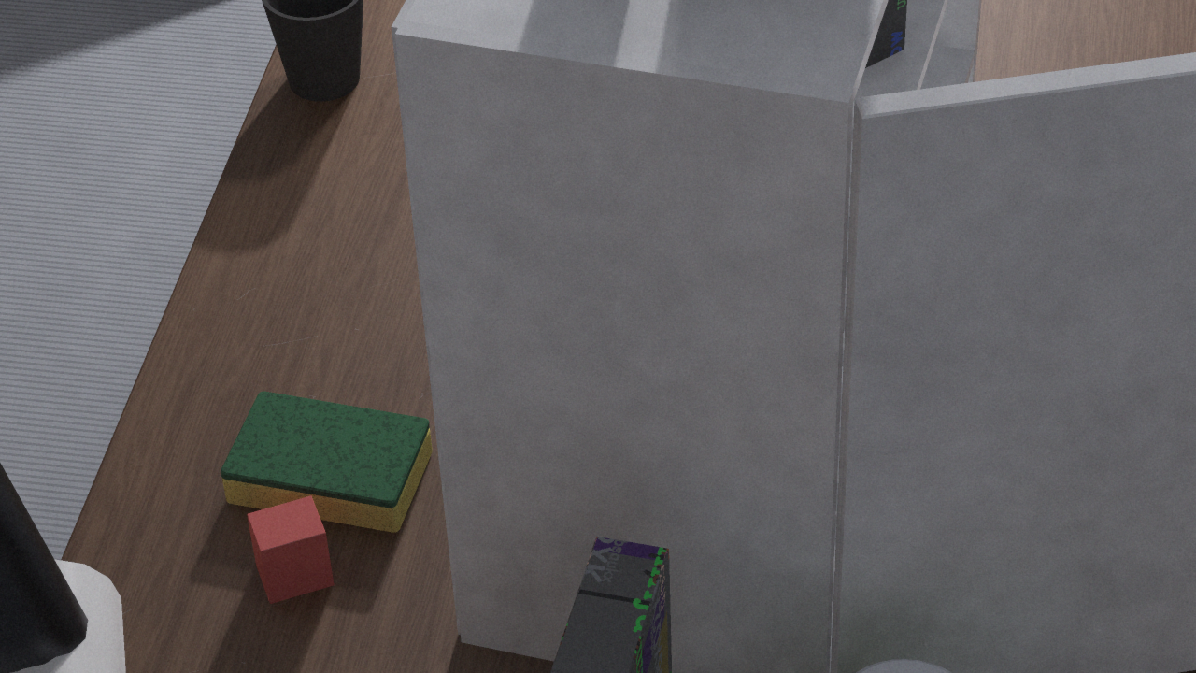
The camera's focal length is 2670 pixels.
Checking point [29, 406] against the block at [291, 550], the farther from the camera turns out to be point [29, 406].
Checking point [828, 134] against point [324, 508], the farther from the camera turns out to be point [324, 508].
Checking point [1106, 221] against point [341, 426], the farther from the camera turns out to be point [341, 426].
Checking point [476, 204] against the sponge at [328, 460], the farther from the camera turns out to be the sponge at [328, 460].
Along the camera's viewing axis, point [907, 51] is 4.5 ft out.
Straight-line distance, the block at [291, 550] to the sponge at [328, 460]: 0.3 ft.
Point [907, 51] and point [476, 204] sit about 0.9 ft from each other.
